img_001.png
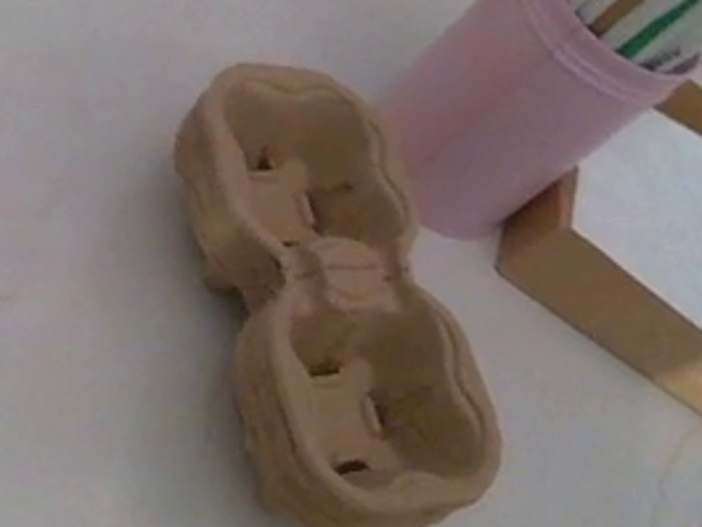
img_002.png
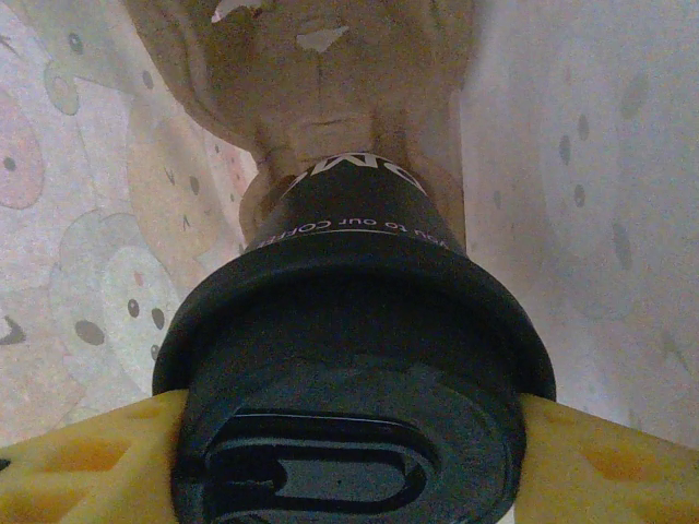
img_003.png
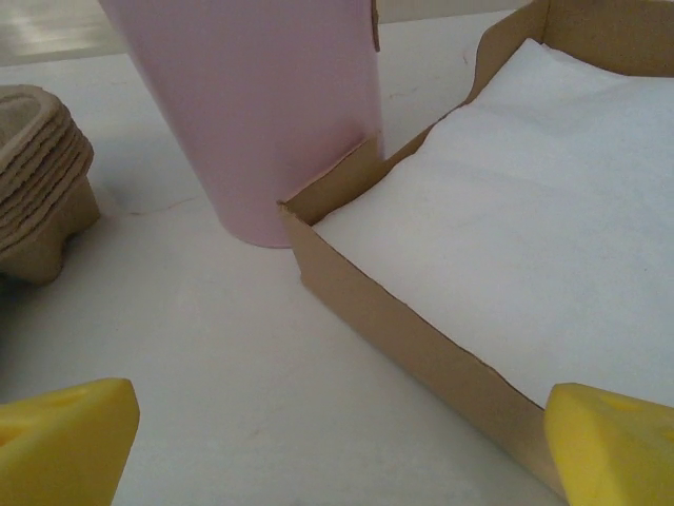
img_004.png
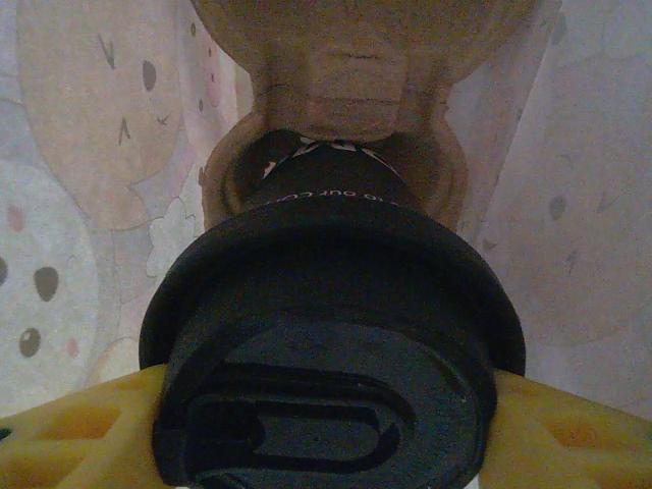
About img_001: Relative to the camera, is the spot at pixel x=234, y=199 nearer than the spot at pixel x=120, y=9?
yes
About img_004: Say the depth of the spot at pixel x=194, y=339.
approx. 2.6 inches
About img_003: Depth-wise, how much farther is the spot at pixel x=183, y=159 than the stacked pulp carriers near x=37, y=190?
approx. 3.5 inches
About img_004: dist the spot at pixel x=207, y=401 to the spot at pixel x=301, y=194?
approx. 1.8 inches
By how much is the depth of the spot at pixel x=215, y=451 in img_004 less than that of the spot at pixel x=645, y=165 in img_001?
25.1 inches
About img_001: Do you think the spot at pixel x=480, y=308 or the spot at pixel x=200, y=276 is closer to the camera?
the spot at pixel x=200, y=276
